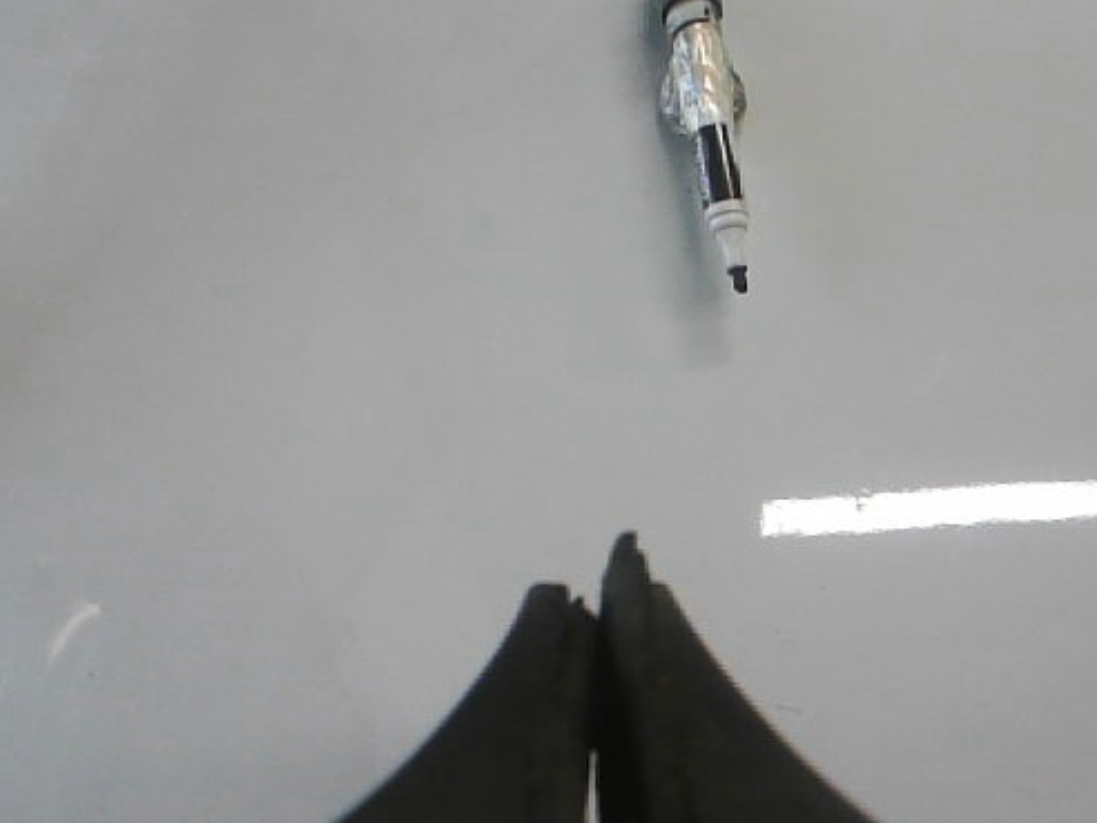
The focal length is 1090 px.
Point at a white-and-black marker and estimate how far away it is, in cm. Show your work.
Location: (703, 94)
Endpoints: (665, 112), (743, 106)
Size in pixels = √((743 - 665)² + (112 - 106)²) = 78 px
Real size ≈ 2.7 cm
Depth = focal length · real size / size in pixels = 1090 · 2.7 / 78 = 37.7 cm
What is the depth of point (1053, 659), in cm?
35.2
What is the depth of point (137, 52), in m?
0.423
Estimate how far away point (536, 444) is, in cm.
38.0
